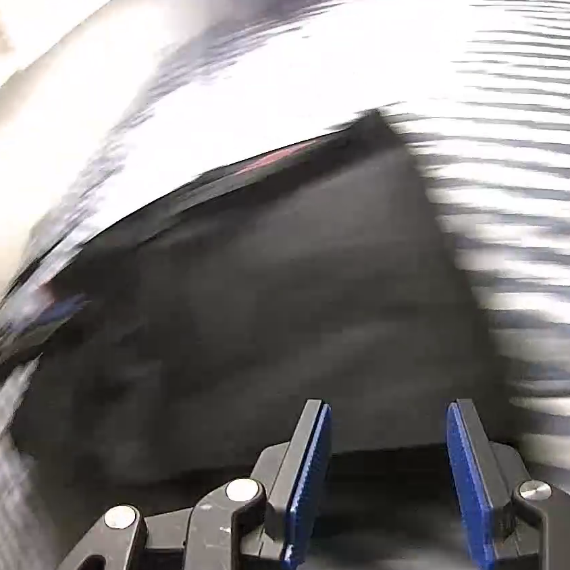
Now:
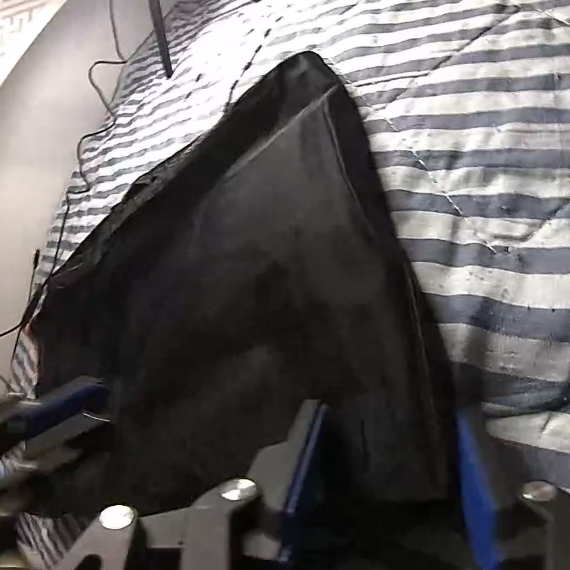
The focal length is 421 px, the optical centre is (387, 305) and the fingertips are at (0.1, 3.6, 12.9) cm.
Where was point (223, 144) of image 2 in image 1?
[297, 169]
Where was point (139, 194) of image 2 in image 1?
[205, 184]
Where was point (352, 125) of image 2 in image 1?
[415, 179]
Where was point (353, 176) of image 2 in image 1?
[418, 219]
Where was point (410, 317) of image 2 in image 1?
[464, 327]
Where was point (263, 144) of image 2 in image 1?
[336, 177]
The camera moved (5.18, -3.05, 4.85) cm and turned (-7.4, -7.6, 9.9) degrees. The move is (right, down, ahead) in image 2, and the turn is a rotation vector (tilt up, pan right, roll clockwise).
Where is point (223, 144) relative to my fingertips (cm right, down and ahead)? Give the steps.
In image 1: (297, 169)
Lens distortion: too large to triangulate
Estimated depth ≈ 21.6 cm
Right of the camera ≈ -9.4 cm
Down from the camera ≈ -9.2 cm
From the fingertips = (right, down, depth) − fingertips = (-9.4, -9.2, 21.6) − (0.1, 3.6, 12.9) = (-9.5, -12.8, 8.7) cm
Between the fingers? no
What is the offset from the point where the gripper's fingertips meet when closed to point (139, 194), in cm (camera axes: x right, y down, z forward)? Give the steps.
In image 1: (205, 184)
Lens distortion: too large to triangulate
Estimated depth ≈ 24.3 cm
Right of the camera ≈ -16.9 cm
Down from the camera ≈ -7.5 cm
From the fingertips = (right, down, depth) − fingertips = (-16.9, -7.5, 24.3) − (0.1, 3.6, 12.9) = (-17.0, -11.1, 11.4) cm
Between the fingers? no
